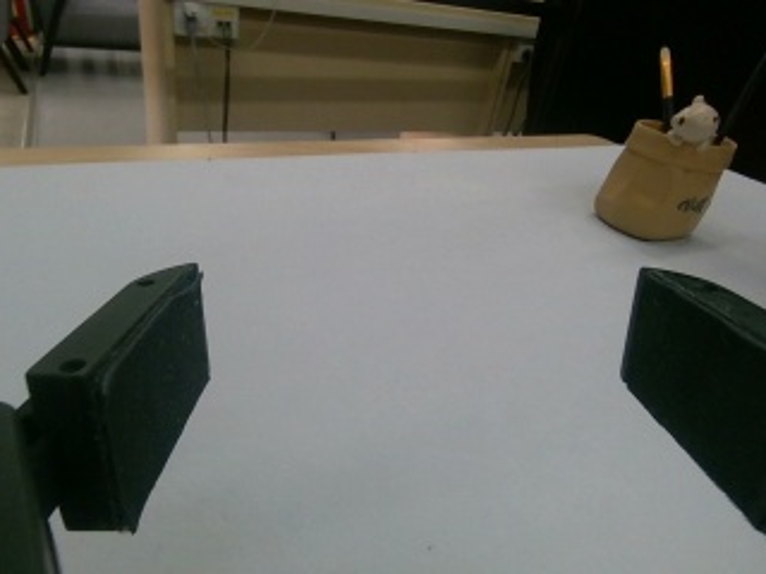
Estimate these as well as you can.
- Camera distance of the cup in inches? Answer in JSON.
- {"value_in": 15.0}
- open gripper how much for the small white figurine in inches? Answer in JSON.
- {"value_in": 1.2}
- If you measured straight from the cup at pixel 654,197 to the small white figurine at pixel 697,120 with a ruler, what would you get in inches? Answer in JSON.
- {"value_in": 2.3}
